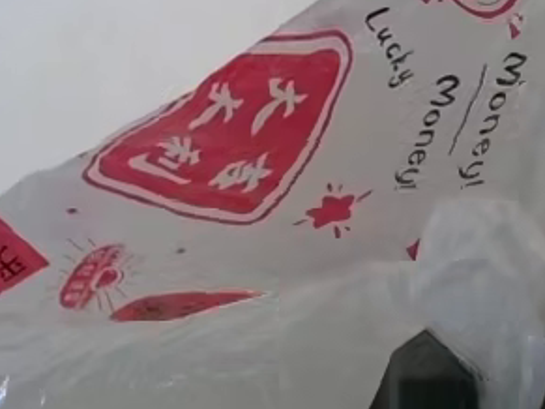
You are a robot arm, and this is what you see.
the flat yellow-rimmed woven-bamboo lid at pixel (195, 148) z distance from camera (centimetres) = not in view
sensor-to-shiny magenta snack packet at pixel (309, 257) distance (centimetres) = no shiny magenta snack packet in view
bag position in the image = (270, 216)
